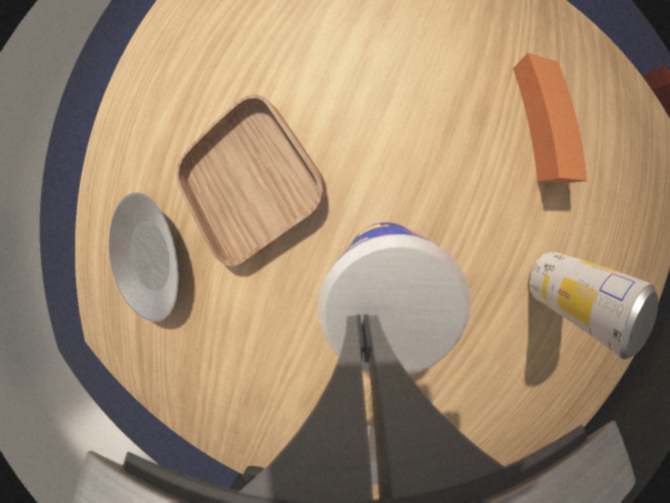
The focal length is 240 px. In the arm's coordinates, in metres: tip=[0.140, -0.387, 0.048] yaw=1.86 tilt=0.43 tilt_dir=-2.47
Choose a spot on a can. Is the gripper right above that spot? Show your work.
Can: at (399, 294)
Spot straight below the gripper: (362, 315)
Gap right in the image ≈ 0.014 m
Gap up in the image ≈ 0.009 m
Image right, in the arm's axes = (cos(yaw), sin(yaw)) = (cos(1.86), sin(1.86)) = (-0.285, 0.958)
Image up, in the arm's axes = (-sin(yaw), cos(yaw)) = (-0.958, -0.285)
Move = gap right * image right + gap up * image up = 0.014 * (-0.285, 0.958) + 0.009 * (-0.958, -0.285) = (-0.013, 0.011) m
Target = tip + move = (0.140, -0.387) + (-0.013, 0.011) = (0.127, -0.376) m
Length of the move = sqrt((-0.013)^2 + 0.011^2) = 0.017 m
Lined up (within 0.02 m)? 0.017 < 0.02, so yes
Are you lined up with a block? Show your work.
Block: at (551, 120)
Spot straight below the gripper: (362, 315)
Gap right in the image ≈ 0.168 m
Gap up in the image ≈ 0.132 m
Image right, in the arm's axes = (cos(yaw), sin(yaw)) = (cos(1.86), sin(1.86)) = (-0.285, 0.958)
Image up, in the arm's axes = (-sin(yaw), cos(yaw)) = (-0.958, -0.285)
Move = gap right * image right + gap up * image up = 0.168 * (-0.285, 0.958) + 0.132 * (-0.958, -0.285) = (-0.174, 0.123) m
Target = tip + move = (0.140, -0.387) + (-0.174, 0.123) = (-0.034, -0.264) m
Length of the move = sqrt((-0.174)^2 + 0.123^2) = 0.213 m
Lined up (within 0.02 m)? 0.213 >= 0.02, so no
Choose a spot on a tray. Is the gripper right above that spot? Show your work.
Tray: at (248, 181)
Spot straight below the gripper: (362, 315)
Gap right in the image ≈ -0.114 m
Gap up in the image ≈ 0.072 m
Image right, in the arm's axes = (cos(yaw), sin(yaw)) = (cos(1.86), sin(1.86)) = (-0.285, 0.958)
Image up, in the arm's axes = (-sin(yaw), cos(yaw)) = (-0.958, -0.285)
Move = gap right * image right + gap up * image up = -0.114 * (-0.285, 0.958) + 0.072 * (-0.958, -0.285) = (-0.036, -0.130) m
Target = tip + move = (0.140, -0.387) + (-0.036, -0.130) = (0.104, -0.517) m
Length of the move = sqrt((-0.036)^2 + (-0.130)^2) = 0.135 m
Lined up (within 0.02 m)? 0.135 >= 0.02, so no
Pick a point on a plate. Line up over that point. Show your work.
Plate: at (143, 257)
Spot straight below the gripper: (362, 315)
Gap right in the image ≈ -0.294 m
Gap up in the image ≈ -0.010 m, after correcting for the viewing angle (in raw pixels, the point is above the landing spot)
Image right, in the arm's axes = (cos(yaw), sin(yaw)) = (cos(1.86), sin(1.86)) = (-0.285, 0.958)
Image up, in the arm's axes = (-sin(yaw), cos(yaw)) = (-0.958, -0.285)
Move = gap right * image right + gap up * image up = -0.294 * (-0.285, 0.958) + (-0.010) * (-0.958, -0.285) = (0.093, -0.279) m
Target = tip + move = (0.140, -0.387) + (0.093, -0.279) = (0.233, -0.666) m
Length of the move = sqrt(0.093^2 + (-0.279)^2) = 0.294 m
Lined up to begin with (within 0.02 m)? 0.294 >= 0.02, so no
